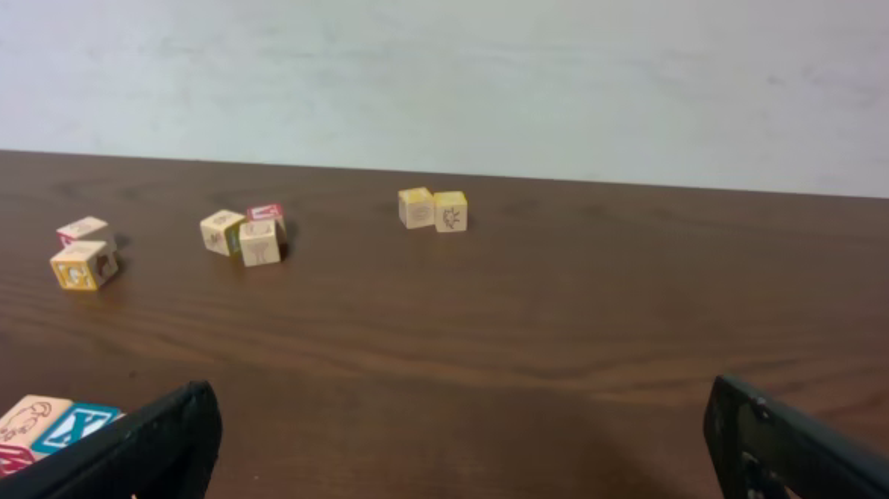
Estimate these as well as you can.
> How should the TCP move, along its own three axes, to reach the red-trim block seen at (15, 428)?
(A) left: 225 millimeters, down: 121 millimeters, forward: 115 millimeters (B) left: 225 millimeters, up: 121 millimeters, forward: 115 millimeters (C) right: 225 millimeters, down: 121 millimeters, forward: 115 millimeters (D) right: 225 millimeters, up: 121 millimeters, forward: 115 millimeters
A
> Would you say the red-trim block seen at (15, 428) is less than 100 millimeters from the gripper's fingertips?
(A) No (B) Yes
A
